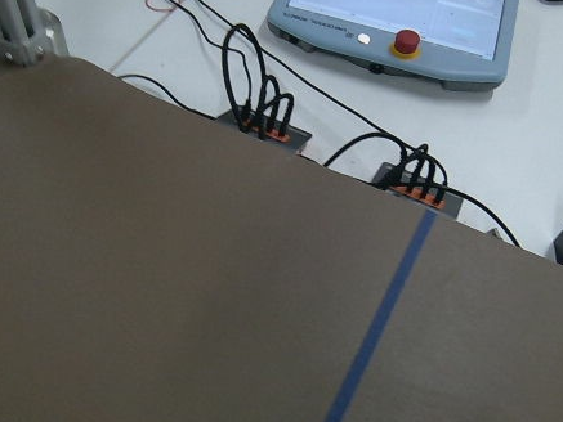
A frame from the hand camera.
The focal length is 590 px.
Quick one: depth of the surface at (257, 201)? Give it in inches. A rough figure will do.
18 in or so.
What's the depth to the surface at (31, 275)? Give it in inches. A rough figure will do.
The depth is 16 in.
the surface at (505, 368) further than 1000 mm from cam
no
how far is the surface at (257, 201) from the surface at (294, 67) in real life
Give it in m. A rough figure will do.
It's about 0.30 m.
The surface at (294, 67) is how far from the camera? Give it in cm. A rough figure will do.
The depth is 71 cm.
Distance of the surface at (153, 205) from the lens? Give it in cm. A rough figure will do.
Its depth is about 45 cm.
